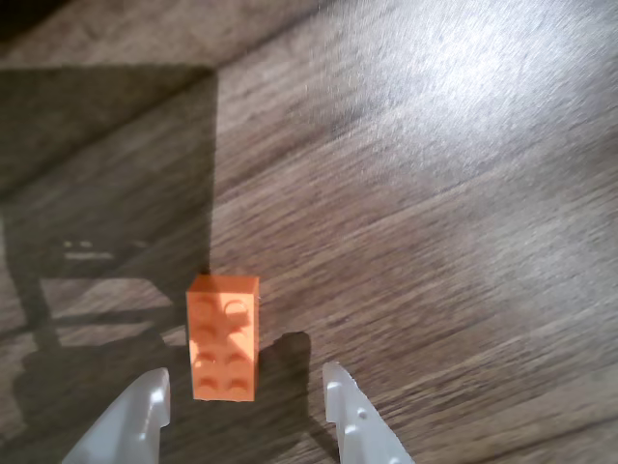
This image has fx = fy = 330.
By my estimate, pixel column 192, row 180 is 9.5 cm from the camera.
Pixel column 323, row 169 lies at roughly 9.2 cm from the camera.
From the lens, pixel column 191, row 325 is about 9.4 cm away.
